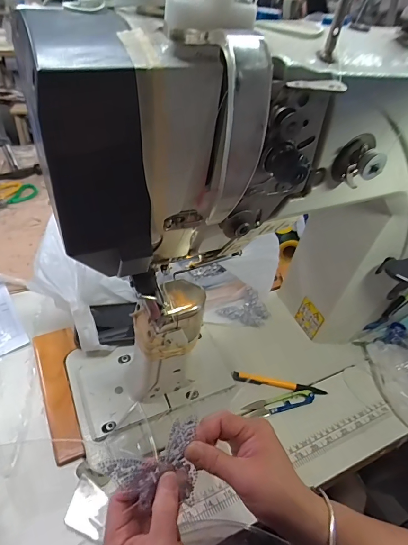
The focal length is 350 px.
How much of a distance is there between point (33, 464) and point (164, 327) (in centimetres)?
23.4

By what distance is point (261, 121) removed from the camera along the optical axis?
0.187 meters

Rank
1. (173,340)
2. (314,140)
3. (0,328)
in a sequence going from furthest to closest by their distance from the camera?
(0,328) > (173,340) > (314,140)

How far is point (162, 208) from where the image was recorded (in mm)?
238

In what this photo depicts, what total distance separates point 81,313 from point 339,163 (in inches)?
14.89

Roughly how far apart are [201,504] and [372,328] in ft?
1.227

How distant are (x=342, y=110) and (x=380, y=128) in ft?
0.164

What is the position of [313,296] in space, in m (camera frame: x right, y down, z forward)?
(0.173, 0.039, 0.560)

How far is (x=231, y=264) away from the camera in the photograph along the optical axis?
586mm

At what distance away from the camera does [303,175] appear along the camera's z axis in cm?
22.8

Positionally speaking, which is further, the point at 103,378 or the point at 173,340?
the point at 103,378

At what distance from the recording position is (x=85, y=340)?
1.622 ft

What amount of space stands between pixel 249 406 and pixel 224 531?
0.154 meters

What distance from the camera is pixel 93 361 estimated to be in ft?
1.654

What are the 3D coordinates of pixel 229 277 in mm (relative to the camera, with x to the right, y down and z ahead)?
(45, 10, 633)

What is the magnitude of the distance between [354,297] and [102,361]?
37.4 cm

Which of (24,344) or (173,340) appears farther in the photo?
(24,344)

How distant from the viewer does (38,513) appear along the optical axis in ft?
1.234

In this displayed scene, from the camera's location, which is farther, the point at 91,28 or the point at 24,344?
the point at 24,344

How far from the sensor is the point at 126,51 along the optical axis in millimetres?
180

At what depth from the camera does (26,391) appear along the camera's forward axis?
48.4 centimetres

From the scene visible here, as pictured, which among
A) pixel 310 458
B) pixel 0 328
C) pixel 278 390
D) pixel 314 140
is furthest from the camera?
pixel 0 328

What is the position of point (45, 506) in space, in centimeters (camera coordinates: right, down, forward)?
(-17.1, 25.2, 38.1)
